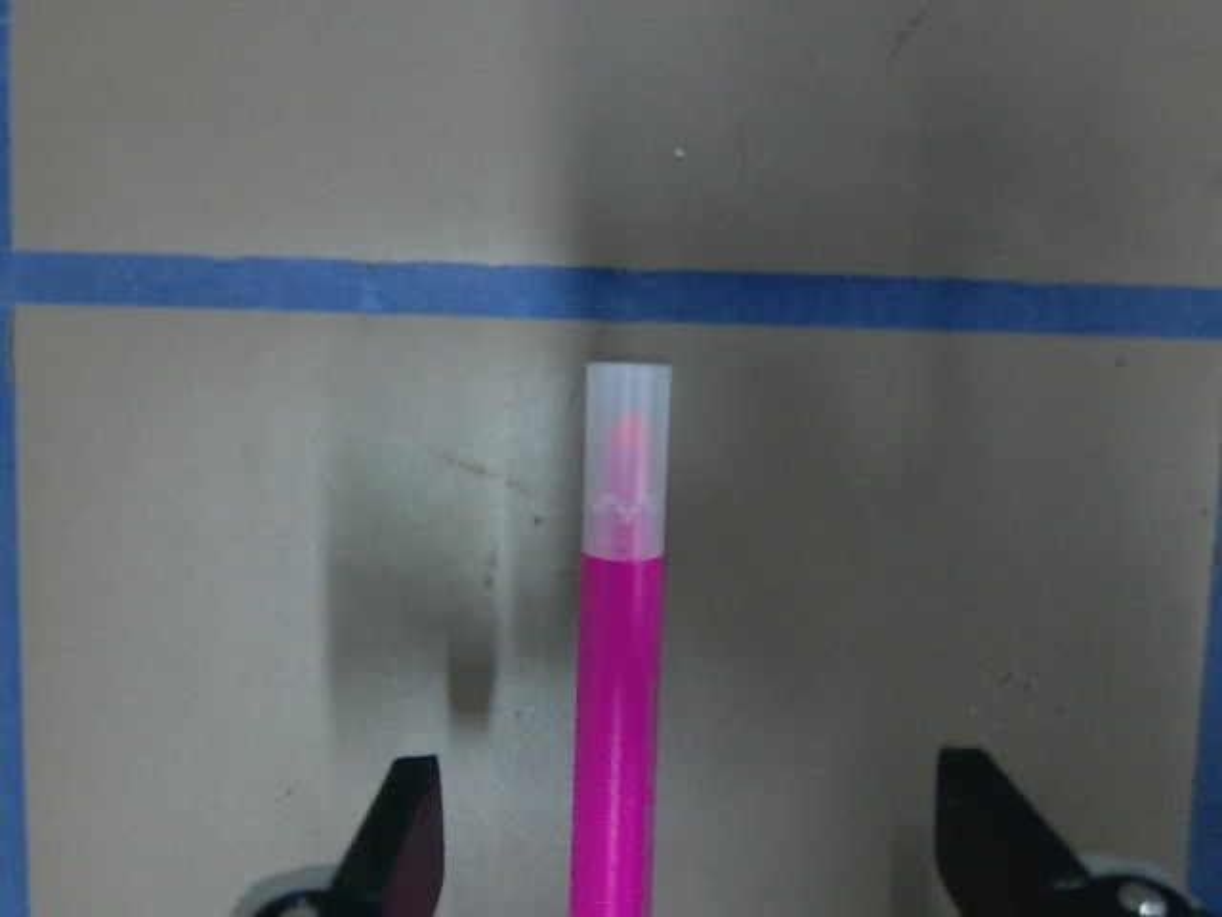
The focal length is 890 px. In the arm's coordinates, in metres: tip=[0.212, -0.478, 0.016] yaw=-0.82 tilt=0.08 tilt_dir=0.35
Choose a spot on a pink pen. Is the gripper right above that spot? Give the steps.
Pink pen: at (623, 705)
Going straight down, the gripper lands at: (676, 746)
Error right in the image ≈ -0.010 m
Error up in the image ≈ 0.011 m
Image right, in the arm's axes = (cos(yaw), sin(yaw)) = (cos(-0.82), sin(-0.82)) = (0.682, -0.731)
Image up, in the arm's axes = (-sin(yaw), cos(yaw)) = (0.731, 0.682)
Move = error right × image right + error up × image up = -0.010 × (0.682, -0.731) + 0.011 × (0.731, 0.682) = (0.001, 0.015) m
New position = tip + move = (0.212, -0.478) + (0.001, 0.015) = (0.213, -0.463) m
Length of the move = √(0.001² + 0.015²) = 0.015 m
Lined up (within 0.02 m)? 0.015 < 0.02, so yes
